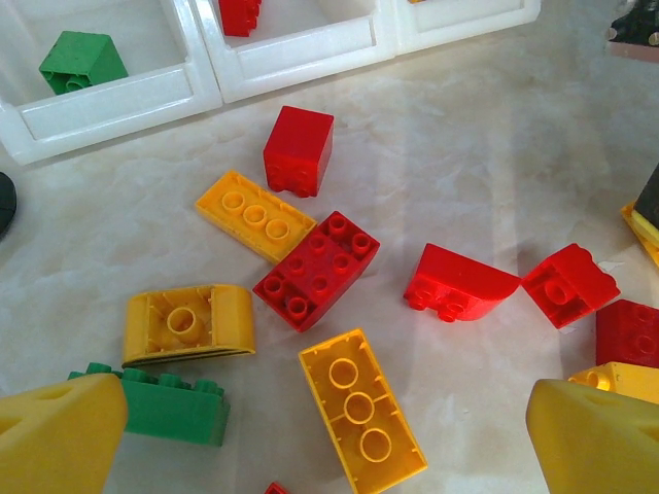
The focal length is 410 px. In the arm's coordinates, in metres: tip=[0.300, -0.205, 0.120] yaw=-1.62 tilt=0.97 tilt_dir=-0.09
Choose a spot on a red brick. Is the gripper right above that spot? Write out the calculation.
Red brick: pixel (317, 270)
Going straight down, the gripper lands at: (310, 438)
Offset right in the image ~ 0.002 m
Offset up in the image ~ 0.076 m
Image right, in the arm's axes = (cos(yaw), sin(yaw)) = (cos(-1.62), sin(-1.62)) = (-0.049, -0.999)
Image up, in the arm's axes = (-sin(yaw), cos(yaw)) = (0.999, -0.049)
Move = offset right * image right + offset up * image up = 0.002 * (-0.049, -0.999) + 0.076 * (0.999, -0.049) = (0.076, -0.006) m
New position = tip + move = (0.300, -0.205) + (0.076, -0.006) = (0.376, -0.211) m
Distance to move = sqrt(0.076**2 + (-0.006)**2) = 0.076 m
Lined up (within 0.02 m)? 0.076 >= 0.02, so no
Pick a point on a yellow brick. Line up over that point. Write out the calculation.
Yellow brick: pixel (362, 424)
Going straight down, the gripper lands at: (310, 438)
Offset right in the image ~ 0.022 m
Offset up in the image ~ 0.004 m
Image right, in the arm's axes = (cos(yaw), sin(yaw)) = (cos(-1.62), sin(-1.62)) = (-0.049, -0.999)
Image up, in the arm's axes = (-sin(yaw), cos(yaw)) = (0.999, -0.049)
Move = offset right * image right + offset up * image up = 0.022 * (-0.049, -0.999) + 0.004 * (0.999, -0.049) = (0.003, -0.022) m
New position = tip + move = (0.300, -0.205) + (0.003, -0.022) = (0.303, -0.227) m
Distance to move = sqrt(0.003**2 + (-0.022)**2) = 0.022 m
Lined up before moving (within 0.02 m)? 0.022 >= 0.02, so no
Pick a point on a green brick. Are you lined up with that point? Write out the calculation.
Green brick: pixel (170, 403)
Going straight down, the gripper lands at: (310, 438)
Offset right in the image ~ -0.058 m
Offset up in the image ~ 0.009 m
Image right, in the arm's axes = (cos(yaw), sin(yaw)) = (cos(-1.62), sin(-1.62)) = (-0.049, -0.999)
Image up, in the arm's axes = (-sin(yaw), cos(yaw)) = (0.999, -0.049)
Move = offset right * image right + offset up * image up = -0.058 * (-0.049, -0.999) + 0.009 * (0.999, -0.049) = (0.012, 0.058) m
New position = tip + move = (0.300, -0.205) + (0.012, 0.058) = (0.312, -0.147) m
Distance to move = sqrt(0.012**2 + 0.058**2) = 0.059 m
Lined up (within 0.02 m)? 0.059 >= 0.02, so no
